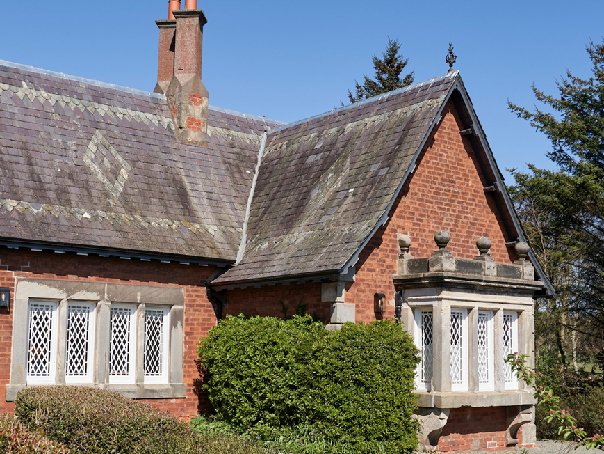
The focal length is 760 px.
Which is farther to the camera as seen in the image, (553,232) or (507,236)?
(553,232)

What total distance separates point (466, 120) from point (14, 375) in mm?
10132

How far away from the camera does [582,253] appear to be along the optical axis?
86.9ft

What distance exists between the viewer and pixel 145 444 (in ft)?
26.4

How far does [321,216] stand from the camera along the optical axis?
50.1ft

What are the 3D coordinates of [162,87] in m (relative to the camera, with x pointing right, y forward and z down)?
(-3.54, 19.45, -3.54)

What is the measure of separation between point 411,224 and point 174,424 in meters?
7.67

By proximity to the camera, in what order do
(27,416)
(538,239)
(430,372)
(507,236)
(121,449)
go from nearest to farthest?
(121,449), (27,416), (430,372), (507,236), (538,239)

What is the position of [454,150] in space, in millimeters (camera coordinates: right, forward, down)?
(3164, 15978, -1572)

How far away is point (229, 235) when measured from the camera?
654 inches

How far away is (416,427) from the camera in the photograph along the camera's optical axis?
13.1 m

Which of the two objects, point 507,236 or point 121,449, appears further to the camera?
point 507,236

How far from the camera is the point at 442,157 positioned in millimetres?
15738

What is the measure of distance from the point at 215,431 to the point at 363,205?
494cm

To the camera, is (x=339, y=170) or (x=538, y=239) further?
(x=538, y=239)

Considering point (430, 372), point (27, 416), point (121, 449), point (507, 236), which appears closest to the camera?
point (121, 449)

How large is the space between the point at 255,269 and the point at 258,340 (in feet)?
6.28

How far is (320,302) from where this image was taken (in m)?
14.0

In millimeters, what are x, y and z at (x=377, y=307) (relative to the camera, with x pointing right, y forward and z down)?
(1401, 14148, 1490)

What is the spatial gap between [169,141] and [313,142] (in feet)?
11.0

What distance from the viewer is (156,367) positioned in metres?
15.2

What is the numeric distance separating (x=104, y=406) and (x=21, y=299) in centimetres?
492

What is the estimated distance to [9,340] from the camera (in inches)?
531
